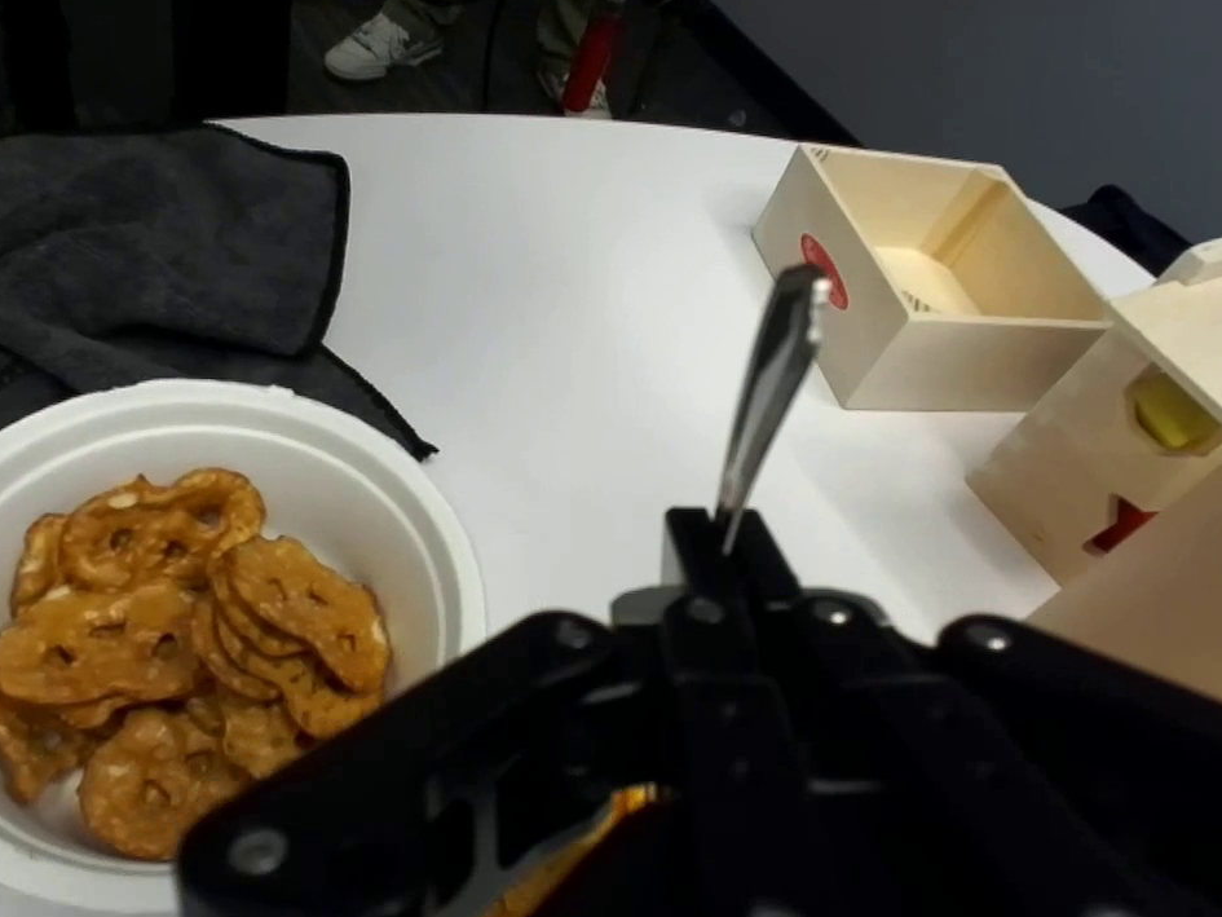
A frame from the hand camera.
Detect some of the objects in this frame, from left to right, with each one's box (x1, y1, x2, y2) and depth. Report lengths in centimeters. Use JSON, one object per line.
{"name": "pretzel crisp", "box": [10, 513, 66, 614], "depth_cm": 27.0}
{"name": "pretzel crisp", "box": [54, 695, 138, 733], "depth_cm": 25.0}
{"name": "pretzel crisp", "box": [61, 468, 265, 590], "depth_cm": 28.7}
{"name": "pretzel crisp", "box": [78, 707, 248, 860], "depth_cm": 24.8}
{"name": "pretzel crisp", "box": [222, 696, 314, 780], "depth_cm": 26.0}
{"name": "pretzel crisp", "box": [225, 537, 389, 693], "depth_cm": 27.9}
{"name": "white sneaker", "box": [325, 13, 442, 81], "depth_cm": 191.8}
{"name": "open wooden box", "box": [754, 145, 1106, 410], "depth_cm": 54.7}

